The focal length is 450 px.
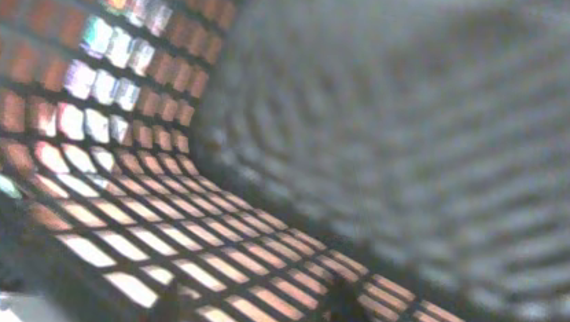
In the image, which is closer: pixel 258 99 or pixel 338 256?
pixel 338 256

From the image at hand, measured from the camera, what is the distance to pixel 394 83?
1.201 ft

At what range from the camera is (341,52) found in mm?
387

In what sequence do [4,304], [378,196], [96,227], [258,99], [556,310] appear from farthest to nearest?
[258,99]
[378,196]
[556,310]
[96,227]
[4,304]

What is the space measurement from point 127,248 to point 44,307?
0.201 feet

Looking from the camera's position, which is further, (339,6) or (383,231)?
(339,6)

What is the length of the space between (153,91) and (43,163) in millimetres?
123

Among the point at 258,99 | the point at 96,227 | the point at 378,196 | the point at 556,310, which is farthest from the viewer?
the point at 258,99

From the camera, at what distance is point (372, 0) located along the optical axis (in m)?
0.38

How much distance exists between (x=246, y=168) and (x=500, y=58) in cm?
22.8

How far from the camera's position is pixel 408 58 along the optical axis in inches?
14.29

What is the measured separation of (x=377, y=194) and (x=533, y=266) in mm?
116

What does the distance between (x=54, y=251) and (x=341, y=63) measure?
0.28 m

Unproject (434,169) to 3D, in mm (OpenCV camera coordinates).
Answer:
(114, 6, 348)

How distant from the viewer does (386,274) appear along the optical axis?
0.35 m

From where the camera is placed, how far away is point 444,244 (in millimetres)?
341

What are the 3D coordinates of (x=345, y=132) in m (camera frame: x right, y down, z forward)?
(0.050, -0.024, 0.379)

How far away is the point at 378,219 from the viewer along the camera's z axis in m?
0.36

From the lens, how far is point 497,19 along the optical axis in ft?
1.11

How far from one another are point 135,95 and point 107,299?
9.23 inches

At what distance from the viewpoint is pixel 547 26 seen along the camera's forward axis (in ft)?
1.06

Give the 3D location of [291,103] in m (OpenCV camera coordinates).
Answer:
(0.006, -0.052, 0.402)

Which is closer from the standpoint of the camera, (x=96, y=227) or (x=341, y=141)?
(x=96, y=227)
